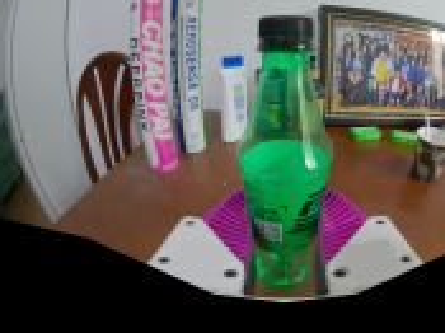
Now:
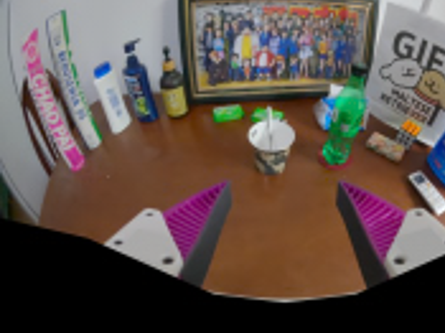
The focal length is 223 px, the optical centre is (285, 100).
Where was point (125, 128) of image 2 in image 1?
[242, 138]
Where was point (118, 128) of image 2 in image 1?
[234, 135]
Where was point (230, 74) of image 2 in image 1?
[364, 97]
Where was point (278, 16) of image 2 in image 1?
[407, 45]
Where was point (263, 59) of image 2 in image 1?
[395, 84]
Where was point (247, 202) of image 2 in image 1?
[420, 206]
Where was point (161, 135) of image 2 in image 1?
hidden
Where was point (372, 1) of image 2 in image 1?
out of view
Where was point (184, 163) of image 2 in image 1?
[336, 175]
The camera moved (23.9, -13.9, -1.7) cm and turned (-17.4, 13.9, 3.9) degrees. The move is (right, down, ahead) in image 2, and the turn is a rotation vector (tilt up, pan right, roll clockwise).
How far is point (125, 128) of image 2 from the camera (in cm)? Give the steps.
Same point in image 1: (242, 138)
Lens distortion: too large to triangulate
Depth ≈ 53.8 cm
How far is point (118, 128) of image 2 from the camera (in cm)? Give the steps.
Same point in image 1: (234, 135)
Lens distortion: too large to triangulate
Depth ≈ 51.1 cm
